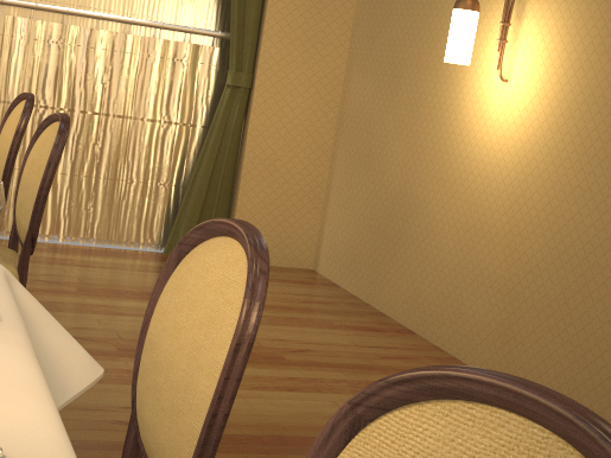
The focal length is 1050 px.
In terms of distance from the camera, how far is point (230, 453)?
3281 millimetres

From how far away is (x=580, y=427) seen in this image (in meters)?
0.95

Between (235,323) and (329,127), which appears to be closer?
(235,323)

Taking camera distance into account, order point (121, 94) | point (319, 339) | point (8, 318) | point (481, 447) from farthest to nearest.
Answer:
1. point (121, 94)
2. point (319, 339)
3. point (8, 318)
4. point (481, 447)

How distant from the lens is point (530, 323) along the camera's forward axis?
445 centimetres

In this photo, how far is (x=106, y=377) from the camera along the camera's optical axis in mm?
3791

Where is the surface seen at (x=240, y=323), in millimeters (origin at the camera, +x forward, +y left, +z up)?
(1512, 94, -136)

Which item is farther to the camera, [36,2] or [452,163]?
[36,2]

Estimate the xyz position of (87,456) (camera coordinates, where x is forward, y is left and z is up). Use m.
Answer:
(3.06, 0.64, -0.67)

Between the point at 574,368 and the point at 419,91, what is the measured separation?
1.86 metres

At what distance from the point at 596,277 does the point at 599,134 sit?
55 cm

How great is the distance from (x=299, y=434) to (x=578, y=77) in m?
1.86

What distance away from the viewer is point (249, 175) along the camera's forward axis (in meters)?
6.24

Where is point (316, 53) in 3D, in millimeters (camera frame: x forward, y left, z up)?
(6250, -61, 1037)

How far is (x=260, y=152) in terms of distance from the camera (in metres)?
6.24

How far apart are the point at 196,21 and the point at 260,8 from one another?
0.39m

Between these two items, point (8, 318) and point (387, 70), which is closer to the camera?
point (8, 318)

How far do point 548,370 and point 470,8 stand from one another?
5.08ft

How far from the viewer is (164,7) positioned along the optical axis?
6087 mm

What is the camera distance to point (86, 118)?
5982 mm

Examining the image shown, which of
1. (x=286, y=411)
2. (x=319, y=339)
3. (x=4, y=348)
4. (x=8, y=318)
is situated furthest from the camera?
(x=319, y=339)

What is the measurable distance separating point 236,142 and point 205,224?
4463mm

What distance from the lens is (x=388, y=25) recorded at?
19.3 ft
